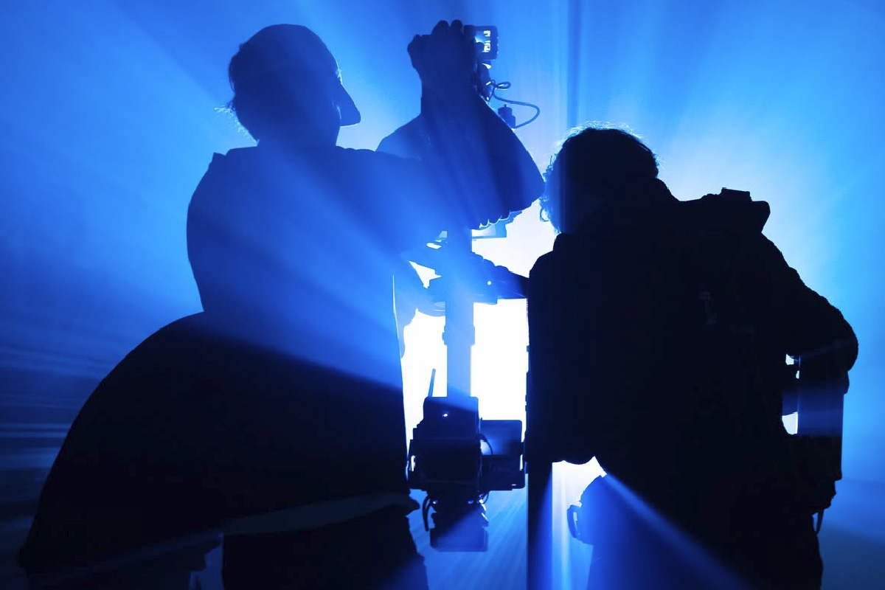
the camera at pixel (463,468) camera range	122.4 cm
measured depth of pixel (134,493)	105.6 cm
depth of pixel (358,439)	109.6 cm
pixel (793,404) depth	133.2 cm
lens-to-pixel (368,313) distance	116.9 cm
